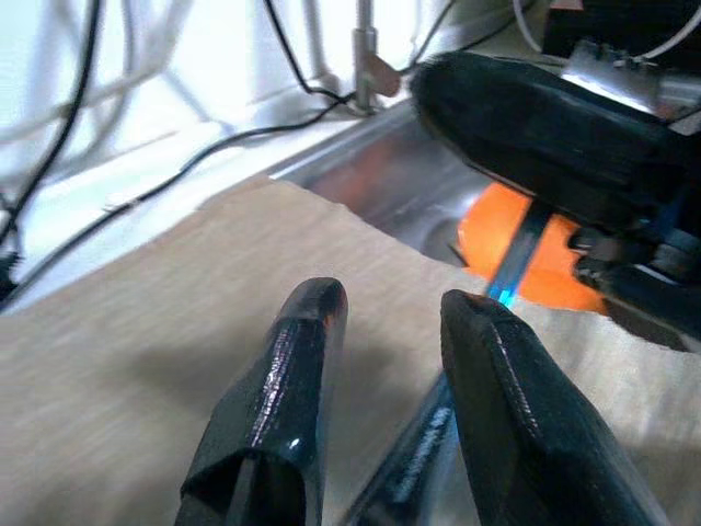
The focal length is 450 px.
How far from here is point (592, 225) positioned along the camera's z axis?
0.406 ft

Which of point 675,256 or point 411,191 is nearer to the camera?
point 675,256

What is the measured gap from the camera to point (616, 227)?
0.12m

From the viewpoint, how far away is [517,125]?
0.389ft

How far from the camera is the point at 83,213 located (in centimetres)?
37.4

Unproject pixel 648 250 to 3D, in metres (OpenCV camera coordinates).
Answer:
(0.076, -0.003, 0.115)

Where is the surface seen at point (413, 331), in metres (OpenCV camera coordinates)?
(0.034, 0.041, 0.267)

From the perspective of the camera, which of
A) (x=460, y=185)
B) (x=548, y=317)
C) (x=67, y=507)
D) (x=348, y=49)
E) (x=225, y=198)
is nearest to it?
(x=67, y=507)

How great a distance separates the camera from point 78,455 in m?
0.22

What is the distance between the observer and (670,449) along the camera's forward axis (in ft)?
0.67

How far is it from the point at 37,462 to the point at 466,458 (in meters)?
0.23

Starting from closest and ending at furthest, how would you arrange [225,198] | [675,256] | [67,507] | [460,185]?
1. [675,256]
2. [67,507]
3. [225,198]
4. [460,185]

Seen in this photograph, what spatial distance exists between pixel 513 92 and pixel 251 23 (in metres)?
0.41

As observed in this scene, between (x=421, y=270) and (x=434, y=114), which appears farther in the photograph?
(x=421, y=270)

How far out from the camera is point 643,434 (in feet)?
0.69

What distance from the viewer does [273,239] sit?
13.48 inches

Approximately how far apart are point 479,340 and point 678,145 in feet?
0.27

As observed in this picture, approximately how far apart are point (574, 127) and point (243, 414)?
10.6cm

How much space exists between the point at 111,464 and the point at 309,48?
1.534 feet

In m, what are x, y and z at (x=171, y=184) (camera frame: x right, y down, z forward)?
(-0.176, -0.074, 0.421)

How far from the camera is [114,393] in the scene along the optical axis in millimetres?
246

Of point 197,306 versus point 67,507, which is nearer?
point 67,507

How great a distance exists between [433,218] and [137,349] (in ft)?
1.47
